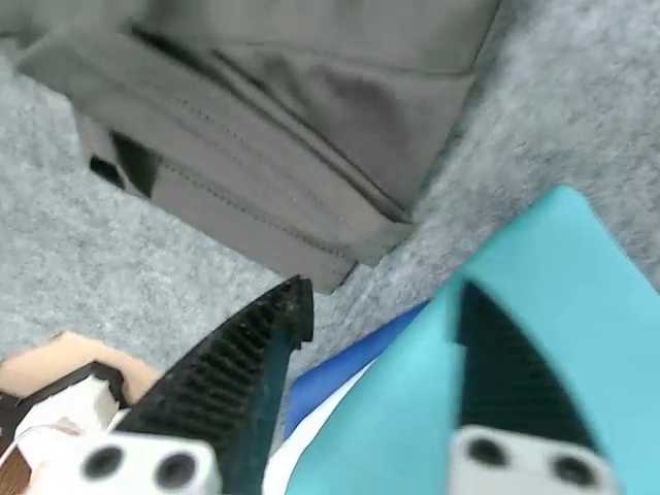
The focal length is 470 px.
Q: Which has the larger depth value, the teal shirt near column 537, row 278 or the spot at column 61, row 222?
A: the spot at column 61, row 222
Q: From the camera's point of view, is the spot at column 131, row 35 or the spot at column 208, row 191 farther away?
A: the spot at column 208, row 191
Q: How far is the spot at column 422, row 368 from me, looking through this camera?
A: 0.15 m
